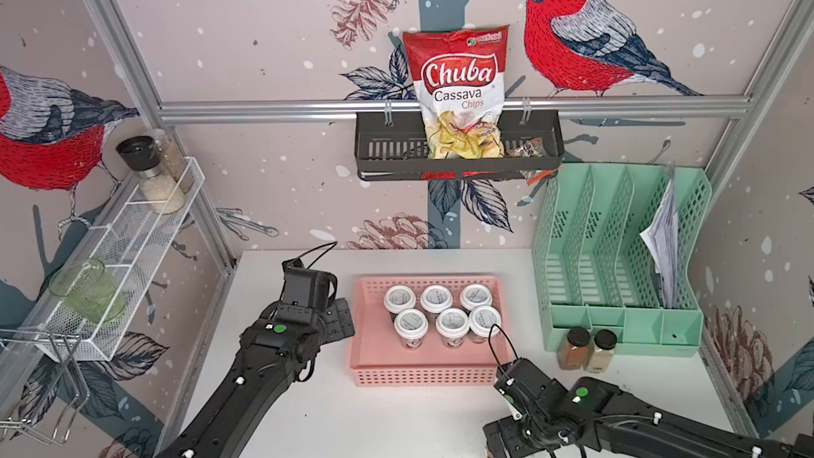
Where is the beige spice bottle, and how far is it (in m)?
(599, 357), 0.964 m
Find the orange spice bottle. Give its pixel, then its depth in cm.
(575, 354), 95.9 cm
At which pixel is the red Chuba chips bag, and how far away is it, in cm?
(463, 115), 85.9 cm
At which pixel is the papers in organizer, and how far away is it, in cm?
(661, 234), 90.8 cm
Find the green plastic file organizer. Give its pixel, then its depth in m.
(594, 270), 1.198 m
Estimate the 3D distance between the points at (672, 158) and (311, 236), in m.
0.908
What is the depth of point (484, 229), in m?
1.240
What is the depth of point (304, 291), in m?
0.642
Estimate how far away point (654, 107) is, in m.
0.944
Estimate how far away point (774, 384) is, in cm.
92.4
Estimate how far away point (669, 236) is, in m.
0.914
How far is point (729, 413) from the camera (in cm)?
97.1
